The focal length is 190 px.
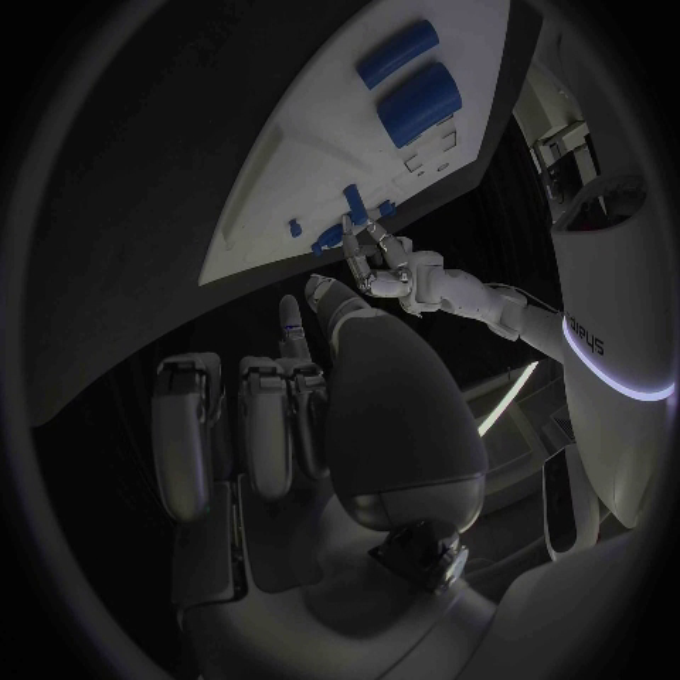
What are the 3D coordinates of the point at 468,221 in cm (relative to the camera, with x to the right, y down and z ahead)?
(88.2, -62.7, 100.0)

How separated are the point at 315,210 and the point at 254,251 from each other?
0.09 meters

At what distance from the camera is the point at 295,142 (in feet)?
0.31

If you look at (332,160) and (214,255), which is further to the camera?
(214,255)

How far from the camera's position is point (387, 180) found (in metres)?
0.23

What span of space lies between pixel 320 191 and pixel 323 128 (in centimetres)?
6.5

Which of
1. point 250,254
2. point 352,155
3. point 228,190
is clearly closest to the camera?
point 228,190

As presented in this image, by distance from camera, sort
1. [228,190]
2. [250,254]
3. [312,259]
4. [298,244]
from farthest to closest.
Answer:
1. [312,259]
2. [298,244]
3. [250,254]
4. [228,190]

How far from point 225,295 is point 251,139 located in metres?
0.31

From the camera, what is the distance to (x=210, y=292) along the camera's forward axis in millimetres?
280

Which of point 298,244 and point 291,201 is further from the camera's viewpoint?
point 298,244

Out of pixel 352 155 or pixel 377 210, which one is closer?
pixel 352 155

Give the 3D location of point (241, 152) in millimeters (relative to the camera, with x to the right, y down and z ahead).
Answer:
(-62, -99, 94)

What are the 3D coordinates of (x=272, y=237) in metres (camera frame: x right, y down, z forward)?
(-0.076, -0.099, 0.213)

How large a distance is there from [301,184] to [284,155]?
4.3 cm

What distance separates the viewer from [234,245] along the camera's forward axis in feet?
0.63

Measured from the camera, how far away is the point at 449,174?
30.8 cm

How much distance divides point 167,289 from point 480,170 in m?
0.68

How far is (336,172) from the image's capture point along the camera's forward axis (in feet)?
0.49

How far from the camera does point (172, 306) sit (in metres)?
0.22

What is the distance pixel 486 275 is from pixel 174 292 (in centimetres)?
153.4

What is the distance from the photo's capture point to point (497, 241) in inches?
36.56

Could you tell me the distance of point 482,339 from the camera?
3.636 ft
